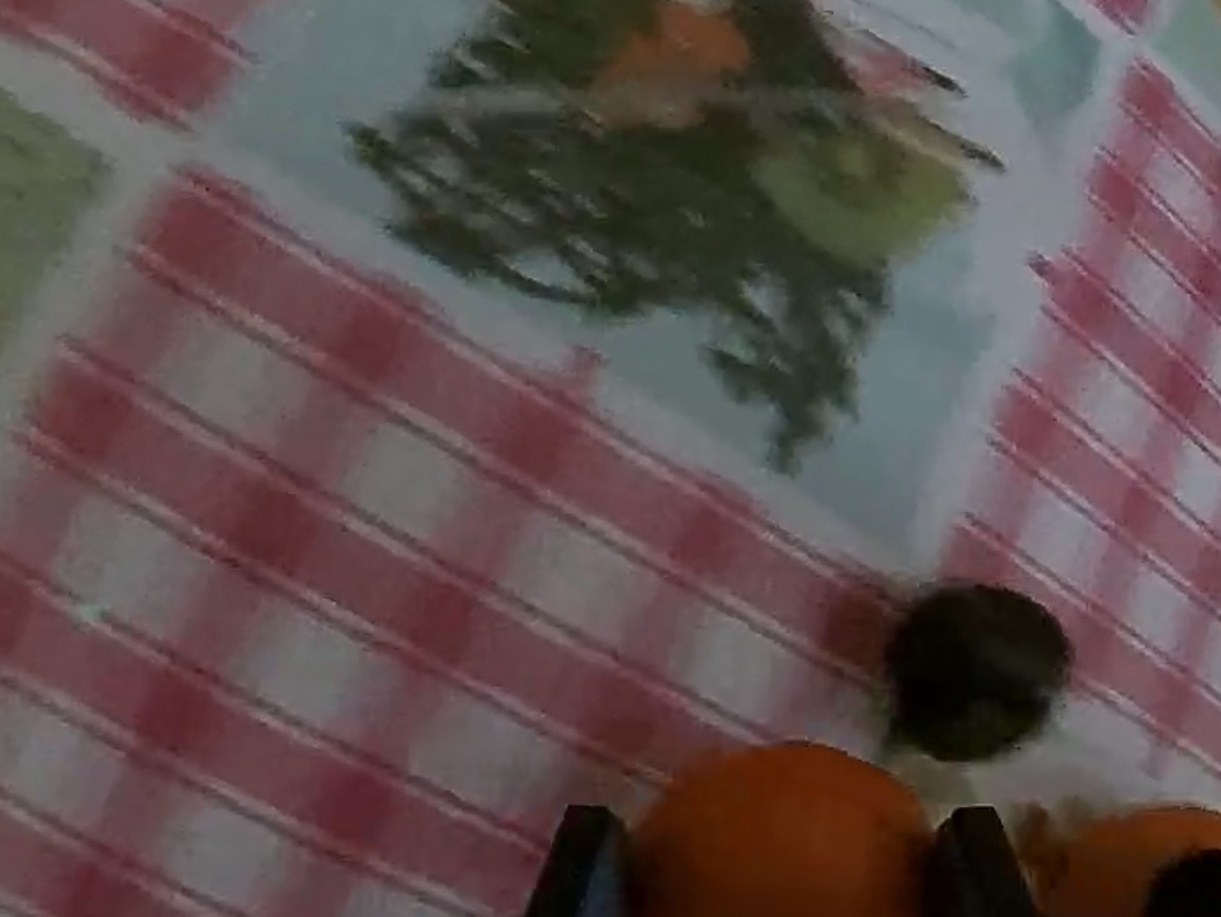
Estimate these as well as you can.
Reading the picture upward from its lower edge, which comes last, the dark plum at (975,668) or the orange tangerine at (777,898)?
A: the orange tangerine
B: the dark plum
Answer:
B
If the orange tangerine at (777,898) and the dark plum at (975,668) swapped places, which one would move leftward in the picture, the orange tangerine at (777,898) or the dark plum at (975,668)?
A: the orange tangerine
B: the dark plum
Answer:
B
